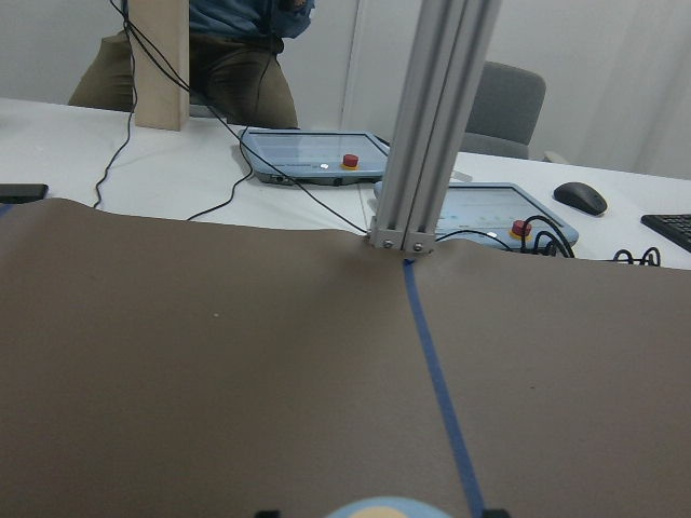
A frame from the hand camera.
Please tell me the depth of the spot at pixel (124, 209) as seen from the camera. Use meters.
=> The spot at pixel (124, 209) has a depth from the camera of 0.757 meters.
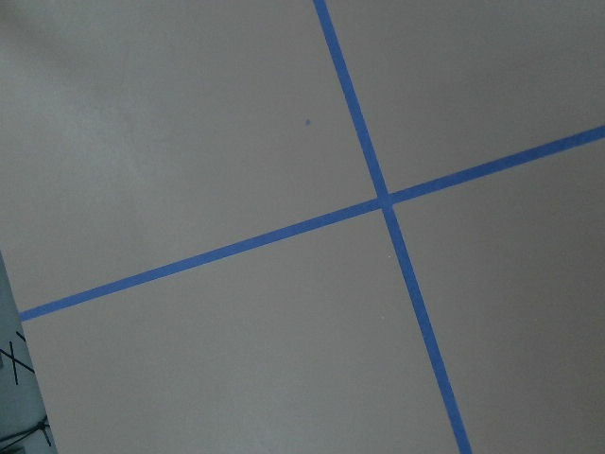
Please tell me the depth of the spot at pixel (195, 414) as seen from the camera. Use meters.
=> The spot at pixel (195, 414) has a depth from the camera of 0.429 meters.
